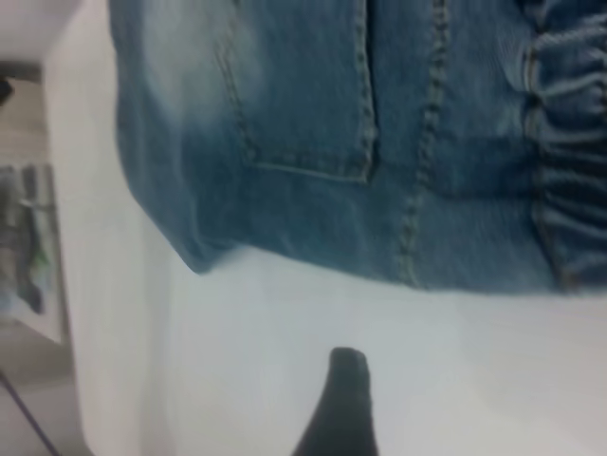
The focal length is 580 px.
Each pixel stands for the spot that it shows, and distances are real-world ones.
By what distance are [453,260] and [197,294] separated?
0.306 m

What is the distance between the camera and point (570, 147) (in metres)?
0.144

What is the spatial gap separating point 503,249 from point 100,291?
0.658 meters

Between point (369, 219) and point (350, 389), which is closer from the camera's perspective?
point (350, 389)

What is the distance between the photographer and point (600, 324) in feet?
0.601

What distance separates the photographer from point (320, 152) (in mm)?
279

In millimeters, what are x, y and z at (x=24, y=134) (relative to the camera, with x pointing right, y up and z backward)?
(-481, 175, -1021)

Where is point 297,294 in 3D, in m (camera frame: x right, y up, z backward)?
(-0.001, -0.036, -0.335)

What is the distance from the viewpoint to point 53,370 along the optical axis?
11.568 feet

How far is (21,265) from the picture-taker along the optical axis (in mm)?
2251

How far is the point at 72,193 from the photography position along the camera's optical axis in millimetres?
826

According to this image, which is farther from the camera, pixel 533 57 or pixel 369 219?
pixel 369 219

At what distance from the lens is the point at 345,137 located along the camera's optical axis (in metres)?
0.262

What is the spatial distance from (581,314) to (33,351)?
12.494 ft

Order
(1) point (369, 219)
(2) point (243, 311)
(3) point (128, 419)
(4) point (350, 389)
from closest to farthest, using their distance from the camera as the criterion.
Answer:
(4) point (350, 389), (1) point (369, 219), (2) point (243, 311), (3) point (128, 419)

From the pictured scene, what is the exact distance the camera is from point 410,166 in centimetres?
22.3

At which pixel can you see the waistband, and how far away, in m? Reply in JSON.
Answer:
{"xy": [569, 152], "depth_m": 0.144}

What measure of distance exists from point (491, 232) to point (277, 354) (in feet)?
0.713
